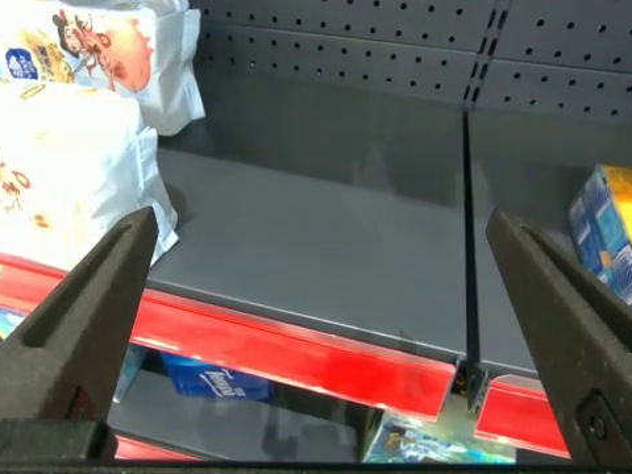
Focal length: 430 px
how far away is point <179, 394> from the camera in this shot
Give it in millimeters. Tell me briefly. Point <179, 394> lies at roughly 666 millimeters from the camera.
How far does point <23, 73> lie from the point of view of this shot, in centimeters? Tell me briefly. In this image, the depth of point <23, 73> is roughly 36 centimeters.
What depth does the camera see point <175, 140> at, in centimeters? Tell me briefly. The camera is separated from point <175, 140> by 39 centimeters.
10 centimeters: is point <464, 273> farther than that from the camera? yes
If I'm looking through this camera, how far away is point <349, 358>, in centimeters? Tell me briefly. Looking through the camera, point <349, 358> is about 28 centimeters away.
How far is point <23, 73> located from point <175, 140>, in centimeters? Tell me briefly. The straight-line distance between point <23, 73> and point <175, 140> is 14 centimeters.
